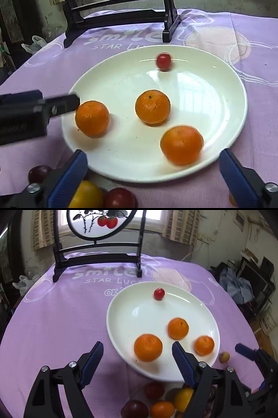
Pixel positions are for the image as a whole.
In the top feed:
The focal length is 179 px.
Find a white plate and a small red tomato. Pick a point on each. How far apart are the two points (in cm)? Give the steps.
White plate: pixel (196, 93), depth ≈ 25.7 cm
Small red tomato: pixel (163, 61), depth ≈ 29.4 cm
Offset across the image ≈ 7.2 cm
Depth offset = 29.4 − 25.7 = 3.7 cm
Distance = √(offset across the image² + depth offset²) = √(7.2² + 3.7²) = 8.1 cm
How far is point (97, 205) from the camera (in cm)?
13.5
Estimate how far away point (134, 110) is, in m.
0.253
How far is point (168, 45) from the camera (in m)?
0.321
